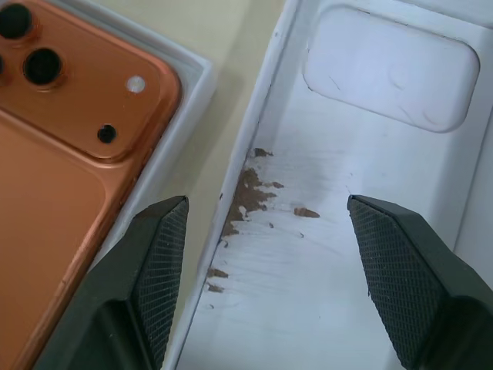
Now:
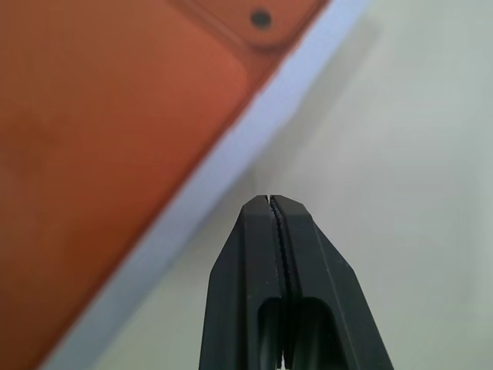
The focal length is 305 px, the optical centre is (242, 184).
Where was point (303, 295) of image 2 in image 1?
on the gripper
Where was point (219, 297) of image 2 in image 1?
on the gripper
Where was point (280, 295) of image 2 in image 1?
on the gripper
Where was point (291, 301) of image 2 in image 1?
on the gripper
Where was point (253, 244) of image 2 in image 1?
on the gripper
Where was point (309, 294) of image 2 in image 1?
on the gripper
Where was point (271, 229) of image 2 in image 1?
on the gripper
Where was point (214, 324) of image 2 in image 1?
on the gripper
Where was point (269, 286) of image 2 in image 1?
on the gripper
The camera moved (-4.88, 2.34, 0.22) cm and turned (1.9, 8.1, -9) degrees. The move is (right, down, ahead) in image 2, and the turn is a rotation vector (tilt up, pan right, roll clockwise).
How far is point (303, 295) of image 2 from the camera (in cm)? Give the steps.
Same point in image 1: it moves with the camera, so can't triangulate
Depth by eye ≈ 5.7 cm
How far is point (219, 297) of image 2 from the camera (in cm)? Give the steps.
Same point in image 1: it moves with the camera, so can't triangulate
Depth by eye ≈ 6.1 cm
